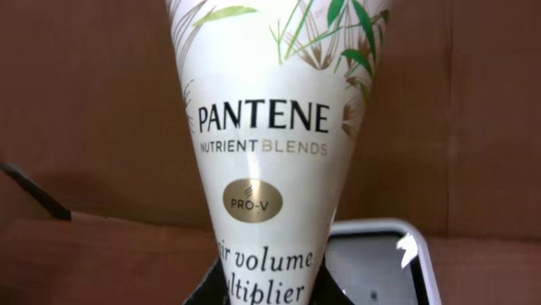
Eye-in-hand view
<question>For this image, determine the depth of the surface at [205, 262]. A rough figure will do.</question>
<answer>0.38 metres</answer>
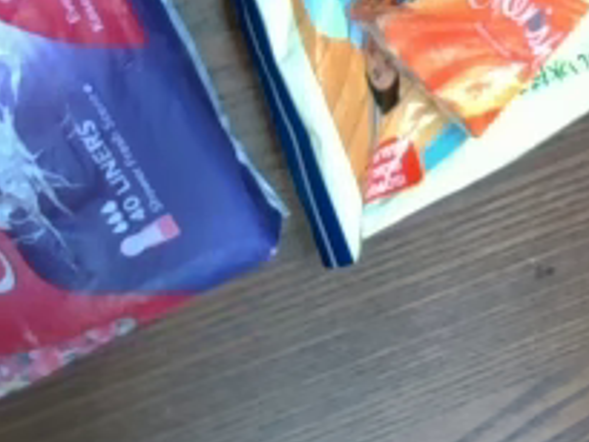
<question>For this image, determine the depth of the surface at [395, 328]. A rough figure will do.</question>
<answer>0.34 metres</answer>
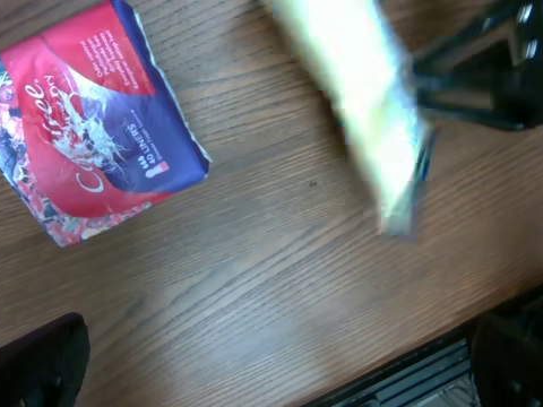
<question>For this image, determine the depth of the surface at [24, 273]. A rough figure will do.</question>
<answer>0.31 metres</answer>
